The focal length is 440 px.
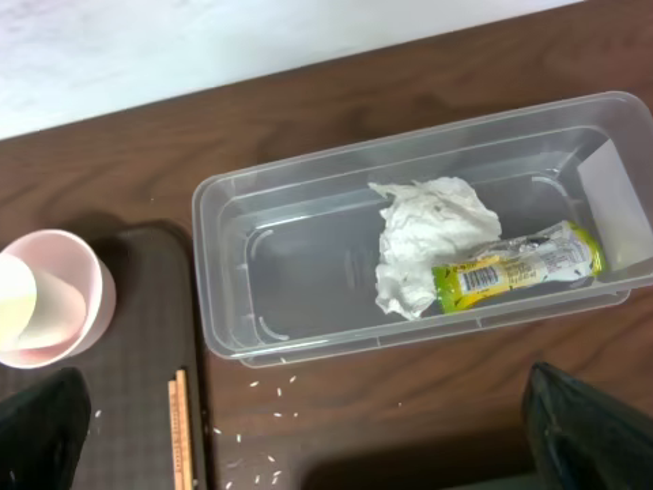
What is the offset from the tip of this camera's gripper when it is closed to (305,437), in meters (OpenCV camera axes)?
(-0.011, 0.123, 0.265)

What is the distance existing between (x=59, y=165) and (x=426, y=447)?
453mm

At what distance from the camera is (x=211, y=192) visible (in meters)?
0.320

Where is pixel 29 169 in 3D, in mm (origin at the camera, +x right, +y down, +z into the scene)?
(-324, -82, 456)

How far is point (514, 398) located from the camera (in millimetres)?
357

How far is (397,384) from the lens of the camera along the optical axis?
367 millimetres

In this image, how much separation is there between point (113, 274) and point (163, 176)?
0.110m

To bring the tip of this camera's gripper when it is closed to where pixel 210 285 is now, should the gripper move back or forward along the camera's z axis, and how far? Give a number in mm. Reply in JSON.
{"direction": "forward", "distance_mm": 207}

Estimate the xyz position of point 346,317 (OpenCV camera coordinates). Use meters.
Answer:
(0.016, 0.062, 0.381)

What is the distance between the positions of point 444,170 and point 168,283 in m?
0.268

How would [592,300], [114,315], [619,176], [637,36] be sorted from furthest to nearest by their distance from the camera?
[637,36] > [114,315] > [592,300] > [619,176]

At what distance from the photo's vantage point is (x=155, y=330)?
392 millimetres

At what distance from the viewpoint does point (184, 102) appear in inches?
18.25

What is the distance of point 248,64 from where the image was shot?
0.446 meters

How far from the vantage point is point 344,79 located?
454 millimetres

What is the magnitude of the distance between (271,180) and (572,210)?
257mm

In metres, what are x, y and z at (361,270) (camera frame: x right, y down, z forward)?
(0.030, 0.022, 0.391)

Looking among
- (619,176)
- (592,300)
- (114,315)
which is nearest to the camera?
(619,176)

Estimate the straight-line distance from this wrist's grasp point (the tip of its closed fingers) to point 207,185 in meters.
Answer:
0.247

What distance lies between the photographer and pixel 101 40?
37.8 centimetres

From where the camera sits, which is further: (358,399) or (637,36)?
(637,36)

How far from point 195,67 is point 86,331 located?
27.2 cm

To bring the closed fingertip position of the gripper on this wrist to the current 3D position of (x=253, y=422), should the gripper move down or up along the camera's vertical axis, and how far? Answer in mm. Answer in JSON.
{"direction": "down", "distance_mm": 114}

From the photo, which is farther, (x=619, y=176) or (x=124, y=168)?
(x=124, y=168)

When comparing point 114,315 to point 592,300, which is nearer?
point 592,300

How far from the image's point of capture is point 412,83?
17.58 inches

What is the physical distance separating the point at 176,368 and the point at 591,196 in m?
0.379
